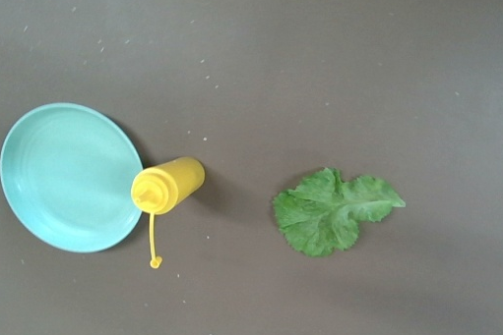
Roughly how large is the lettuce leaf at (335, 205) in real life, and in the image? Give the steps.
Real size ~ 14.5 cm
Endpoints: (286, 241), (374, 177)
Size in pixels = sqrt((374 - 286)**2 + (241 - 177)**2) = 109 px
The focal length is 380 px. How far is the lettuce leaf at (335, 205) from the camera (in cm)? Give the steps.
Distance = focal length * real size / size in pixels = 380 * 14.5 / 109 = 50.6 cm
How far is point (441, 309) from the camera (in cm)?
54.8
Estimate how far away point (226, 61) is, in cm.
47.3
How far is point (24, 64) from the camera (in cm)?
48.9
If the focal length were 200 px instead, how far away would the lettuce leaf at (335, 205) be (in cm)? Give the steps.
Distance = focal length * real size / size in pixels = 200 * 14.5 / 109 = 26.6 cm
